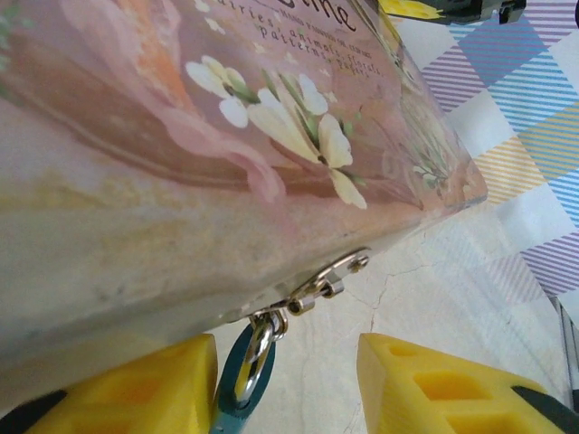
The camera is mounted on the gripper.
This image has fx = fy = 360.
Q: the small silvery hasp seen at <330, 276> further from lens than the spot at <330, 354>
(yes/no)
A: No.
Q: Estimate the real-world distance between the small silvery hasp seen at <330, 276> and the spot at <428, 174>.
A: It comes to 56 millimetres.
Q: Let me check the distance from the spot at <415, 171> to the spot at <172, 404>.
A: Estimated: 81 millimetres.
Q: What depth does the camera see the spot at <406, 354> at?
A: Roughly 77 millimetres from the viewpoint.
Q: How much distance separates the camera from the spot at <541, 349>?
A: It's about 394 millimetres away.
